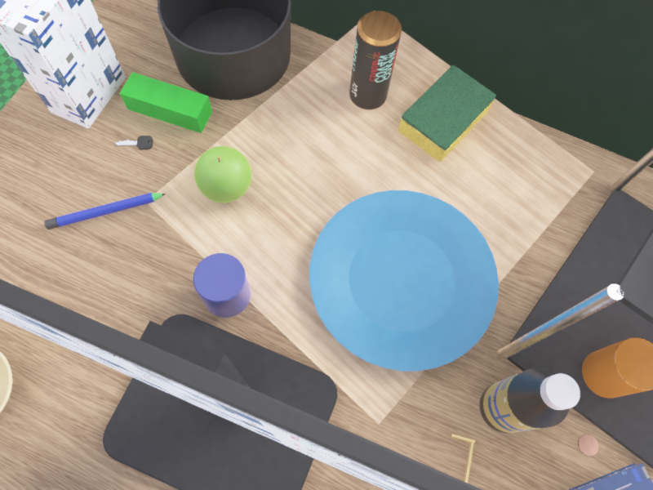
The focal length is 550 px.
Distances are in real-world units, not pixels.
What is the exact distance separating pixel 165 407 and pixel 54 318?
438 mm

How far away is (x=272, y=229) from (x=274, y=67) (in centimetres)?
22.4

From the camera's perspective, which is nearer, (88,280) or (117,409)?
(117,409)

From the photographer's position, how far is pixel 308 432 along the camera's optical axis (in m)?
0.191

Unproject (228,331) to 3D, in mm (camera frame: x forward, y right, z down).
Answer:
(641, -114, 101)

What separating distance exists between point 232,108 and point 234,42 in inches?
4.37

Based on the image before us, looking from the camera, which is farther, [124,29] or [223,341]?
[124,29]

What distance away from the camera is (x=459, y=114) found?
729 millimetres

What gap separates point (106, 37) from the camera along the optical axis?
700 millimetres

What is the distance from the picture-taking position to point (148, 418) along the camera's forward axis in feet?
1.971

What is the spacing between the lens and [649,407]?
24.71 inches

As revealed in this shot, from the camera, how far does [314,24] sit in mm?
1119

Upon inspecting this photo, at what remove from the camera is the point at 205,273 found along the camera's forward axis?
60.3cm

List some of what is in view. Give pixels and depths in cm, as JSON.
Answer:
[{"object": "cylinder", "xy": [222, 285], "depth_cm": 59.8}, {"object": "bottle", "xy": [529, 401], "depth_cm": 51.1}, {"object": "plate", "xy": [403, 280], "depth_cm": 67.6}, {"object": "can", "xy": [374, 59], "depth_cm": 67.0}]

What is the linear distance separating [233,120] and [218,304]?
282 mm

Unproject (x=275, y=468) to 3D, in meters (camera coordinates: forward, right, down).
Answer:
(0.587, -0.054, 0.237)

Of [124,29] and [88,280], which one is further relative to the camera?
[124,29]

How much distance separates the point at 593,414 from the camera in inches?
24.51
